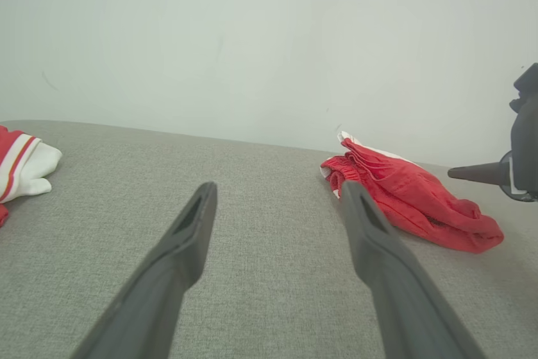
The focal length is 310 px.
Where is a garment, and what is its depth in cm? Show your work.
Pixel: (438, 216)
Endpoints: (332, 158), (500, 243)
Span in pixels = √((500 − 332)² + (243 − 158)²) = 188 px
Actual span ≈ 20.3 cm
Distance from the camera = focal length × actual span ÷ span in pixels = 310 × 20.3 ÷ 188 = 33.5 cm
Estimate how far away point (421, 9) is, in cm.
61.2
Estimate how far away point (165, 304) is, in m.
0.069
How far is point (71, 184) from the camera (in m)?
0.317
